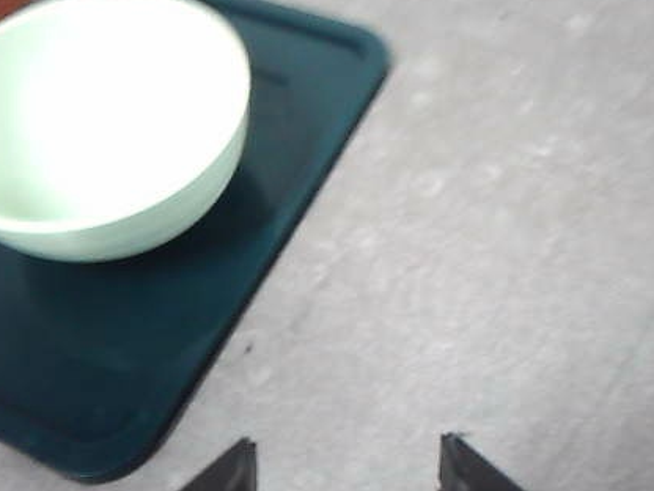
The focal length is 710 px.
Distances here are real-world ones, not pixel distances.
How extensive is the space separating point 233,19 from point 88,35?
0.323 feet

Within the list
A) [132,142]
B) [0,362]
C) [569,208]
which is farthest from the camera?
[132,142]

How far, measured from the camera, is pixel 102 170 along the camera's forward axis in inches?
13.57

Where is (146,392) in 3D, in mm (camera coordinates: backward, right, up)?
(-282, -72, -59)

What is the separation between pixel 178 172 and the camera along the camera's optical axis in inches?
13.35

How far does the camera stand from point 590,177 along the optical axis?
337 millimetres

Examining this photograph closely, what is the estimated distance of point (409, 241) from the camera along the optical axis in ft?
1.059

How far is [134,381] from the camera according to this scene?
28.6 cm

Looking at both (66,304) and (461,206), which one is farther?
(461,206)

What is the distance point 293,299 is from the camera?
1.014 ft

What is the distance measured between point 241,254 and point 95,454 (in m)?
0.103

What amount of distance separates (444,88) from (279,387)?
184mm

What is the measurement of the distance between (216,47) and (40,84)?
8.7 centimetres

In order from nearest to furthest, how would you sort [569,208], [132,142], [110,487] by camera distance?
[110,487] < [569,208] < [132,142]

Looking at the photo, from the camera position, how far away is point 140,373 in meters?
0.288

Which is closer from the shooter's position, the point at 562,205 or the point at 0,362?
the point at 0,362

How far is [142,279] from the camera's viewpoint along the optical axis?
12.39 inches

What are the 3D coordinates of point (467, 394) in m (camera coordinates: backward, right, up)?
(-0.279, 0.056, -0.059)

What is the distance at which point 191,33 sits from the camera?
0.323 meters

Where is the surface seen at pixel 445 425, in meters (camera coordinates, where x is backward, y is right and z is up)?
(-0.272, 0.046, -0.070)

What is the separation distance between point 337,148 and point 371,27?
95 millimetres

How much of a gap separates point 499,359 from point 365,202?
0.099 metres
